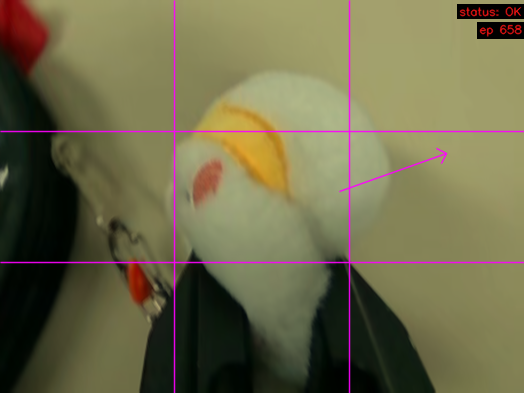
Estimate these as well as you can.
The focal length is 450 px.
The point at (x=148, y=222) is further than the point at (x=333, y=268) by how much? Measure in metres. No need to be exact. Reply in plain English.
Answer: The range offset of the point at (x=148, y=222) beyond the point at (x=333, y=268) is 0.06m.
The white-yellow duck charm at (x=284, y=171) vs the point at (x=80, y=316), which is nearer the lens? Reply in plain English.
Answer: Measured from the camera, the closer of the white-yellow duck charm at (x=284, y=171) and the point at (x=80, y=316) is the white-yellow duck charm at (x=284, y=171).
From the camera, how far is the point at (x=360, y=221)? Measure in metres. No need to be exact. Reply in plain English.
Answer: Along the camera's viewing axis, the point at (x=360, y=221) is 0.07m out.
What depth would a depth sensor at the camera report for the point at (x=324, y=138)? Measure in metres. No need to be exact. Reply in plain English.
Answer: In this image, the depth of the point at (x=324, y=138) is roughly 0.07m.
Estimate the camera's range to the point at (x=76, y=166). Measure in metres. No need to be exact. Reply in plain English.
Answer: In this image, the depth of the point at (x=76, y=166) is roughly 0.13m.
